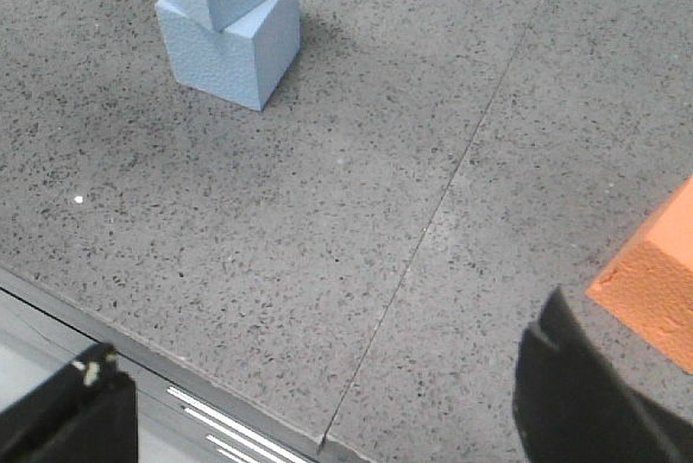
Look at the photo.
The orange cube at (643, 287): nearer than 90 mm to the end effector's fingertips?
No
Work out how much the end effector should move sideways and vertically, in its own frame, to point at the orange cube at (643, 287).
Right by 147 mm, then down by 50 mm
